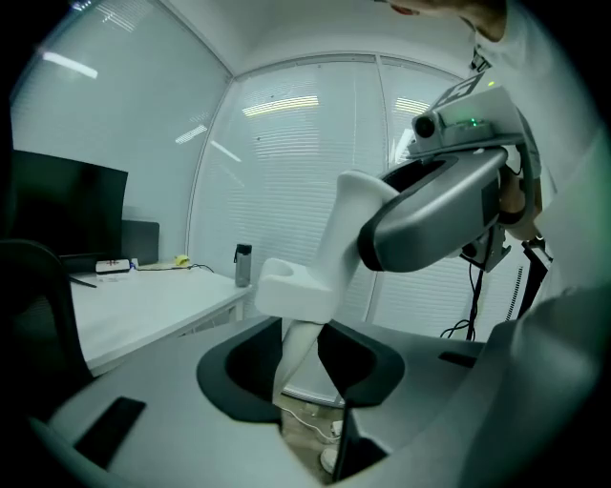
Estimate depth: point (311, 224). Tell me briefly. -> Maybe 65.5 centimetres.
Estimate depth: point (333, 121). Tell me briefly. -> Maybe 60.4 centimetres.
Estimate depth: point (186, 173). Tell me briefly. -> Maybe 76.0 centimetres.
Estimate depth: point (200, 187). Tell me briefly. -> Maybe 84.4 centimetres.
Estimate depth: point (288, 148). Tell me briefly. -> Maybe 66.8 centimetres.
Estimate depth: point (367, 287). Tell me briefly. -> Maybe 59.3 centimetres.
Estimate depth: point (242, 117). Tell me briefly. -> 74.3 centimetres.
